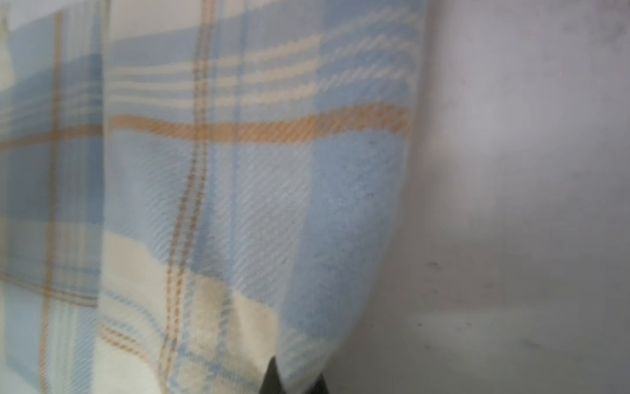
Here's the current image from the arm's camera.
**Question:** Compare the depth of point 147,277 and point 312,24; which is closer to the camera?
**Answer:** Point 312,24, it seems.

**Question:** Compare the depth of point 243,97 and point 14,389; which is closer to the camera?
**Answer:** Point 243,97, I think.

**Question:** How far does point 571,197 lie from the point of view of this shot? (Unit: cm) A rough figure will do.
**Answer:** Point 571,197 sits about 9 centimetres away.

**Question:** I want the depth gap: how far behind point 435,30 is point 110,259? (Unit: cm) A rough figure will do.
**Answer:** Point 110,259 is 4 centimetres farther back.

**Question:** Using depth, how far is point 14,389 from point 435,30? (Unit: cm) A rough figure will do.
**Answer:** The distance is about 38 centimetres.

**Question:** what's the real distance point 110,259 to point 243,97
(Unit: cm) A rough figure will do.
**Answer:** My estimate is 10 centimetres.

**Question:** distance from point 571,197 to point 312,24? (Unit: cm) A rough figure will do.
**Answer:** Best guess: 9 centimetres.

